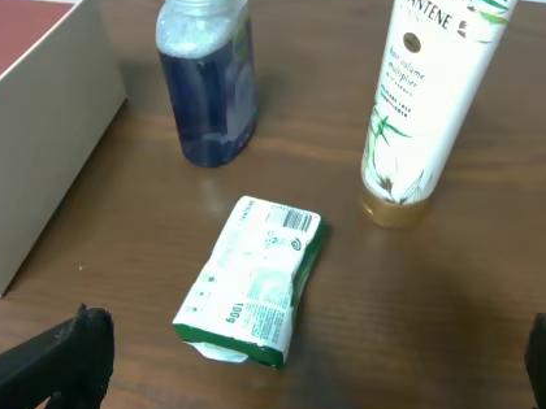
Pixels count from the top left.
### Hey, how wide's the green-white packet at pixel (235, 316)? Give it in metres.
I'd put it at 0.051 m.

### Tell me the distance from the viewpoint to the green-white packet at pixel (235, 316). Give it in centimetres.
I'd estimate 19.7 cm.

